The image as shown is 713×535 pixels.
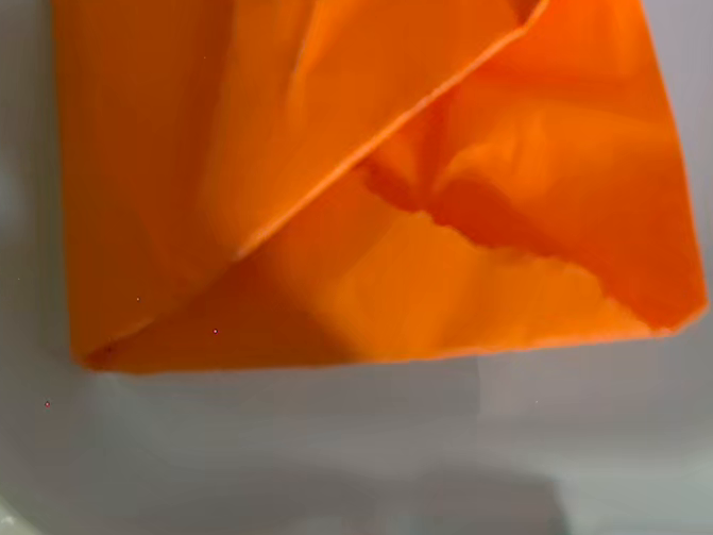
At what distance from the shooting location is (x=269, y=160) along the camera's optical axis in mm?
74

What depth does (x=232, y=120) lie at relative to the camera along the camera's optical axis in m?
0.074

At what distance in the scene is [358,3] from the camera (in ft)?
0.228

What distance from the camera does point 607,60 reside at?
0.074 m

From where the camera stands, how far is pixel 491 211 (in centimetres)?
7.6

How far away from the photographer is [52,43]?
0.093 m

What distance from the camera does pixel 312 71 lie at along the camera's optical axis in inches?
2.79

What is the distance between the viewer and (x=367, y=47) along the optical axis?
70 millimetres

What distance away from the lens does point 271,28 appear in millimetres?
71

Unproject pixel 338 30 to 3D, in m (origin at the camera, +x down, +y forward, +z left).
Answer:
(-0.022, 0.070, 0.002)

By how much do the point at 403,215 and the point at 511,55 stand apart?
0.066 feet

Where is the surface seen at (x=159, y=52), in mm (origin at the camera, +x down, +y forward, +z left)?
(-23, 82, 21)

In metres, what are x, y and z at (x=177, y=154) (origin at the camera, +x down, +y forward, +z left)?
(-0.012, 0.080, 0.018)
